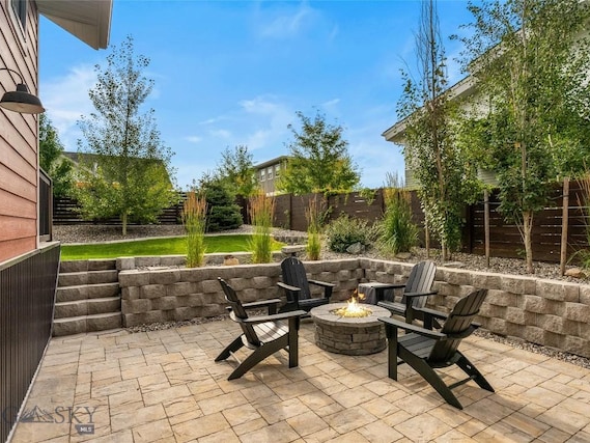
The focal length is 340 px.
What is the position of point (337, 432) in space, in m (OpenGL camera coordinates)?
(0.28, -1.37, -2.24)

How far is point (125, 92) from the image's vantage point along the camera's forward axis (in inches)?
402

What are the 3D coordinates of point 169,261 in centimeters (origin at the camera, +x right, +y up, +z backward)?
(-208, -67, -579)

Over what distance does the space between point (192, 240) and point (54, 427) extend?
114 inches

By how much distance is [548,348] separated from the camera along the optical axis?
3449mm

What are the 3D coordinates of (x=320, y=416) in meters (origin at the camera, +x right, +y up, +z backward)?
(0.18, -1.38, -2.43)

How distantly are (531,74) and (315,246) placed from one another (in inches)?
152

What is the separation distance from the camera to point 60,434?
7.61 feet

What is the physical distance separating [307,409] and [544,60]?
203 inches

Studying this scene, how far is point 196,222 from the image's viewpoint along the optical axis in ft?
16.5

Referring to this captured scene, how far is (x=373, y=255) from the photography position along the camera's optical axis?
6.35m

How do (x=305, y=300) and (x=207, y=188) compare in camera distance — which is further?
(x=207, y=188)

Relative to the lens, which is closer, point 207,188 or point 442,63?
point 442,63

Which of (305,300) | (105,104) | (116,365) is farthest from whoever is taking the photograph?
(105,104)

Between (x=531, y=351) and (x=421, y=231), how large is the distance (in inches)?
133

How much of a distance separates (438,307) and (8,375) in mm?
4369

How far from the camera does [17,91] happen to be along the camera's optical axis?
8.19ft

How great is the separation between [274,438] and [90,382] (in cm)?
185

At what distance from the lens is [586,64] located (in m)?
6.09

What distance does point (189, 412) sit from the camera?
8.31ft

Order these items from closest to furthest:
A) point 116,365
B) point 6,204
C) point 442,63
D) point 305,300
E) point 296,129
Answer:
point 6,204 → point 116,365 → point 305,300 → point 442,63 → point 296,129

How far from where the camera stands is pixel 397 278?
5.09 metres

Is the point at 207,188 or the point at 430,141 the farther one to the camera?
the point at 207,188
